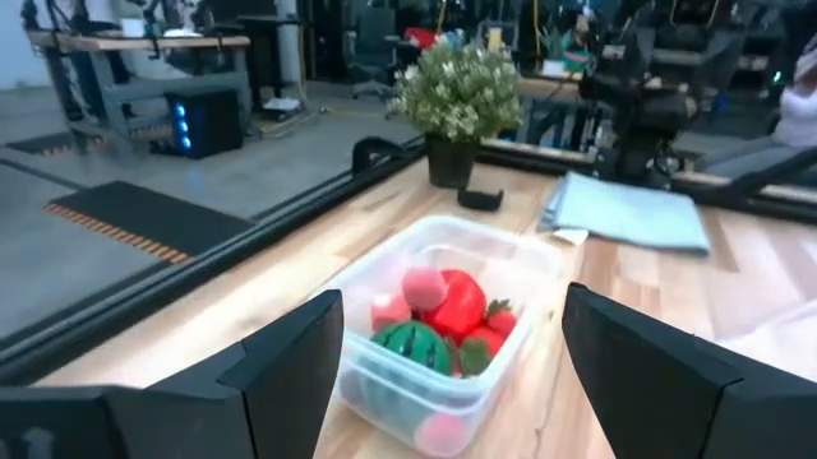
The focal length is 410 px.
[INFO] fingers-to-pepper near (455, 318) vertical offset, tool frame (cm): 9.8 down
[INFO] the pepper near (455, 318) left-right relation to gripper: right
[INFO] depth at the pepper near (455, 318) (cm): 28.7
